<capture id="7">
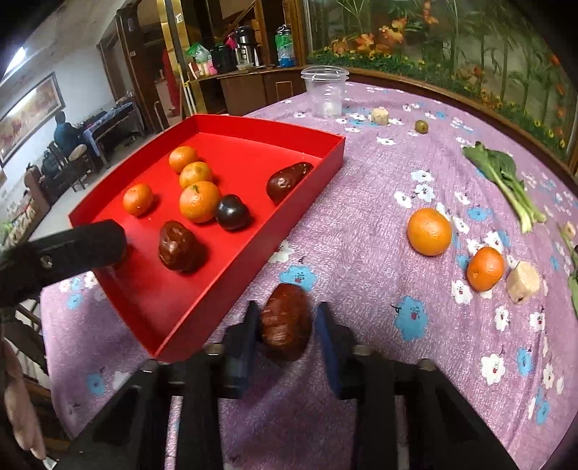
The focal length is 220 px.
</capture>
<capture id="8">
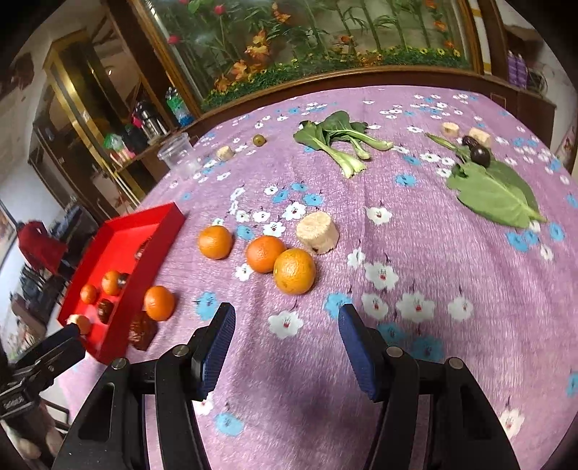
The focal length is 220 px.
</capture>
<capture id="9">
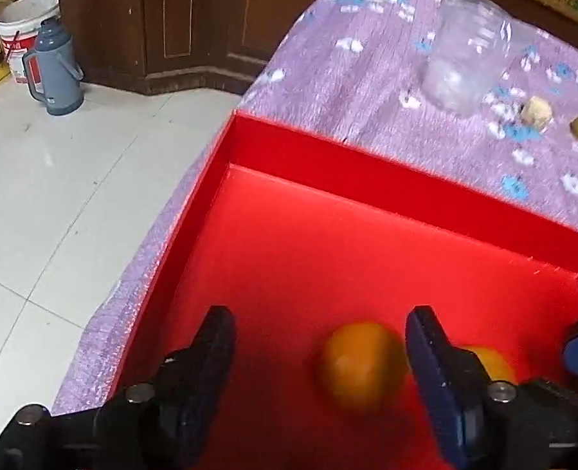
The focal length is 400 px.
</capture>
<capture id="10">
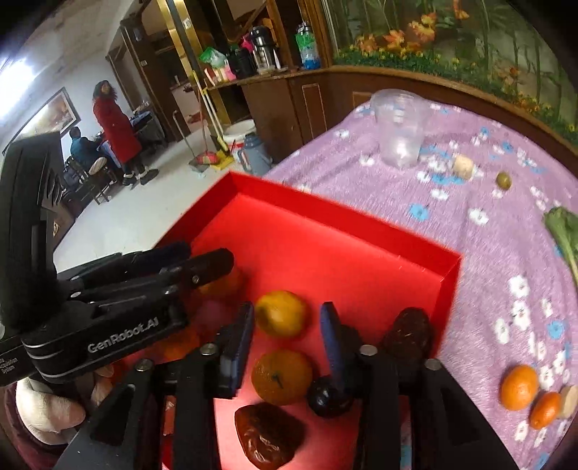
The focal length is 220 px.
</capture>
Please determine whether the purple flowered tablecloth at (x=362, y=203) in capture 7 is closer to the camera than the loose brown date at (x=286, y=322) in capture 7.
No
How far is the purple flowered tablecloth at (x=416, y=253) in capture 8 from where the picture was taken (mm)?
153 millimeters
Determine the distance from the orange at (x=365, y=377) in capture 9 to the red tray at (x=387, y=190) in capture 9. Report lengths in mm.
97 millimeters
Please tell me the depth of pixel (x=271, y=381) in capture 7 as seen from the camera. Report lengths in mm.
106 millimeters
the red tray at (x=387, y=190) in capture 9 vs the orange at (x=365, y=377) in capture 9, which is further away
The red tray
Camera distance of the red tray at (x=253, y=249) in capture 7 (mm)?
131 millimeters
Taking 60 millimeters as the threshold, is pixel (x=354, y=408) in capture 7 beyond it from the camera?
Yes
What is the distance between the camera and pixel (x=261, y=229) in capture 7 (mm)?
130 millimeters
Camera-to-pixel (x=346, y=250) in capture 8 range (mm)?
177 millimeters
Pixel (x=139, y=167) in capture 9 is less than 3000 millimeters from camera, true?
Yes
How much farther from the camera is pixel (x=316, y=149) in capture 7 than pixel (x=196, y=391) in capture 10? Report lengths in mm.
166 millimeters
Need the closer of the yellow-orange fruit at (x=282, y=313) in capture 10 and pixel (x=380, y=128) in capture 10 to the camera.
The yellow-orange fruit at (x=282, y=313) in capture 10
